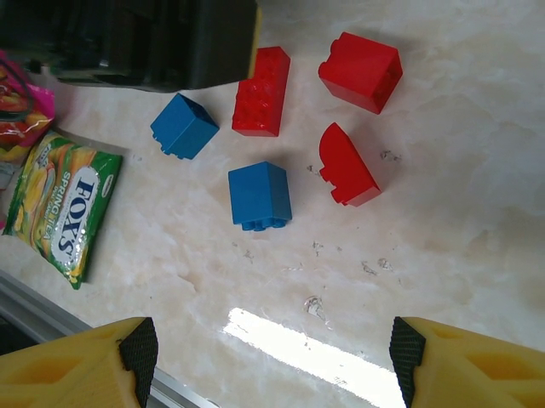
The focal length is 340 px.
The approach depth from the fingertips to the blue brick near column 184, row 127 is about 19.5 cm.
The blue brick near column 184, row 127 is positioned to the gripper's left.
